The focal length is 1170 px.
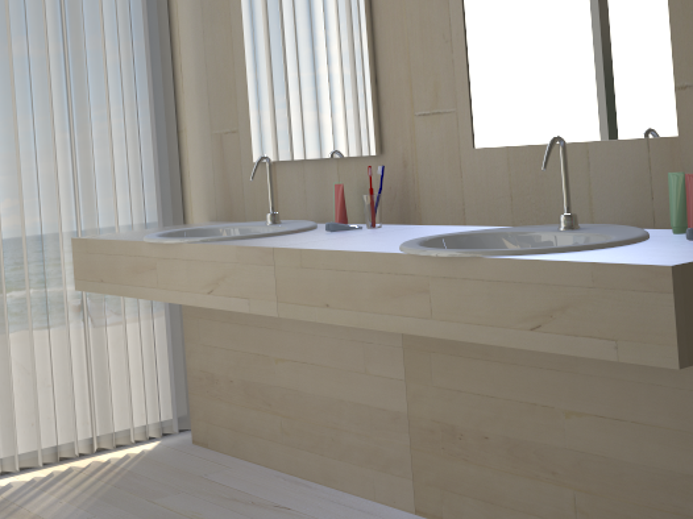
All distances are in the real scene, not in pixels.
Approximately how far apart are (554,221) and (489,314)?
622 mm

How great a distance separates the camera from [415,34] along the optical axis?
3.21 m

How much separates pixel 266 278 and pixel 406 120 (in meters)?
0.65

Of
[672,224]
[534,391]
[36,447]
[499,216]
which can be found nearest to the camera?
[672,224]

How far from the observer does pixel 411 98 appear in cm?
326

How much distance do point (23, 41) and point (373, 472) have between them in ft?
5.94

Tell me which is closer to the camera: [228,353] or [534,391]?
[534,391]

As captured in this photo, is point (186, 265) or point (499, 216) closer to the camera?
point (499, 216)

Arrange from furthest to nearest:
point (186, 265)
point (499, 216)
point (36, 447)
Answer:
point (36, 447) → point (186, 265) → point (499, 216)

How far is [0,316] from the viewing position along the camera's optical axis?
12.6 feet

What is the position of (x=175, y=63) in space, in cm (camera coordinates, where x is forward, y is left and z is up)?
(428, 63, 72)

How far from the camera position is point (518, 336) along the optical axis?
2293 mm

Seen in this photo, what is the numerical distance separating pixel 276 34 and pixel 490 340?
1690mm

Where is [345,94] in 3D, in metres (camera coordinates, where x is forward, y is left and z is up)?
(3.45, 0.00, 0.49)

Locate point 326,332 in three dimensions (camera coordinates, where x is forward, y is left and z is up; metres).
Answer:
(3.49, 0.06, -0.21)

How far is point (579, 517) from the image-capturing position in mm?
2776

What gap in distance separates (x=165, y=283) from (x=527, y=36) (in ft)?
4.19

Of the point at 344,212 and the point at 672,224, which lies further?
the point at 344,212

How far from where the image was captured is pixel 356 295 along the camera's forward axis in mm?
2690

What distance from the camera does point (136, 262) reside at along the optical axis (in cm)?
354

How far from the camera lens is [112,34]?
404 cm

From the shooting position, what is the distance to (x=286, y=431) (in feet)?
12.2

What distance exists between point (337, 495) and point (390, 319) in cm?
104
